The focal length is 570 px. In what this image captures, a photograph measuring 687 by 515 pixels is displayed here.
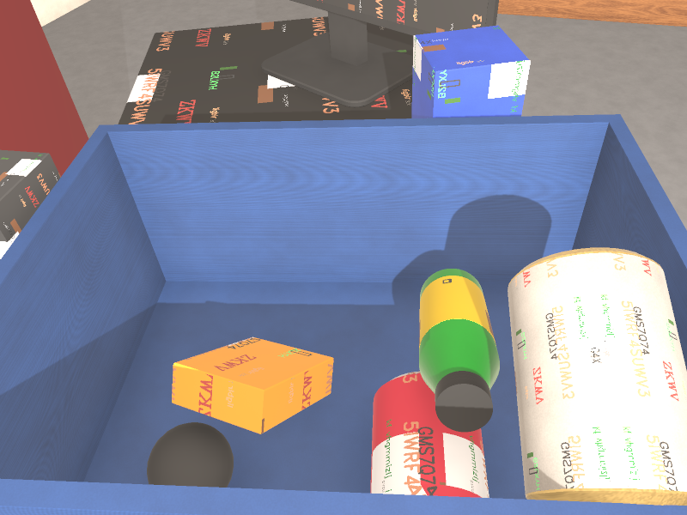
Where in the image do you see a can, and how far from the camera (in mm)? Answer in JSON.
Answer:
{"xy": [598, 379], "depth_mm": 233}

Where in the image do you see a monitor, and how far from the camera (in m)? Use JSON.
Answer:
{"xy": [379, 64], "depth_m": 0.866}

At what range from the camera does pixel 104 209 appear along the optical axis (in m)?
0.44

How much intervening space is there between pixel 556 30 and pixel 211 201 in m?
2.50

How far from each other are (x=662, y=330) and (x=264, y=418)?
0.713 feet

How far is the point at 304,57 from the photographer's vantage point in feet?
2.95

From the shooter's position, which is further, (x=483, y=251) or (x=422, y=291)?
(x=483, y=251)

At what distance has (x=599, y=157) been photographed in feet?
1.40

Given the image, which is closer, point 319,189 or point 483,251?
point 319,189

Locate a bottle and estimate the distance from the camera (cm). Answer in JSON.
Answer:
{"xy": [458, 349], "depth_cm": 32.2}

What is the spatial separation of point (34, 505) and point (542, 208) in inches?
15.71

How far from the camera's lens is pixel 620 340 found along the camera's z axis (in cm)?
23.8

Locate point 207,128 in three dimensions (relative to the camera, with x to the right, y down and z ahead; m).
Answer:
(-0.105, -0.100, 0.438)

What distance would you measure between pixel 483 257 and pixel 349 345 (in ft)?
0.47

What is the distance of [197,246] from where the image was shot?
0.52 meters

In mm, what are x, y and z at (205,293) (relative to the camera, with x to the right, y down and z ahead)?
(-132, 34, 542)

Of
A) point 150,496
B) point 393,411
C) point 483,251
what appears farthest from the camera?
point 483,251

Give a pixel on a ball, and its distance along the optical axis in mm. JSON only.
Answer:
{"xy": [191, 457], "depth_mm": 360}

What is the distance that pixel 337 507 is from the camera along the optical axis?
0.22m

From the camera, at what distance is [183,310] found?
1.731ft

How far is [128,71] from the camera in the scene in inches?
97.81
